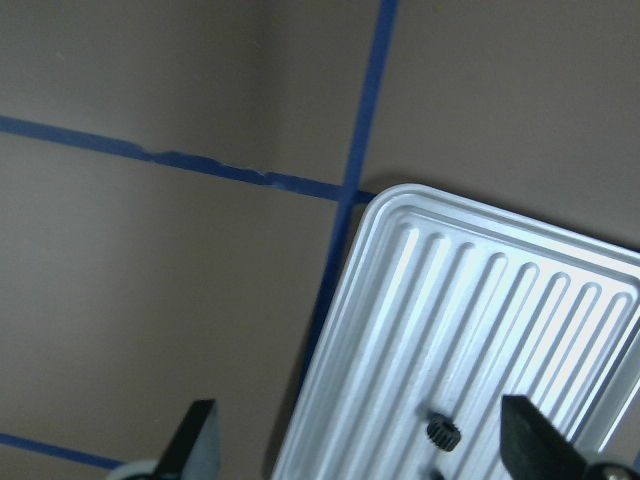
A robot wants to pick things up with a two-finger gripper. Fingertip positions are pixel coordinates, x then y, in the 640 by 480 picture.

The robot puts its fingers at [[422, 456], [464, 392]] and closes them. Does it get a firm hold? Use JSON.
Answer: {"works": true}

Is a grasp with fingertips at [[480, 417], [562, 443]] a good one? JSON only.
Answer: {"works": false, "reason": "misses"}

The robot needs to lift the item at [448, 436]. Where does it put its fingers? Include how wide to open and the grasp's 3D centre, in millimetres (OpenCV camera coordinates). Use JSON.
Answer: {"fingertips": [[427, 443], [454, 405]], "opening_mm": 35, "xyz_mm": [81, 126, 317]}

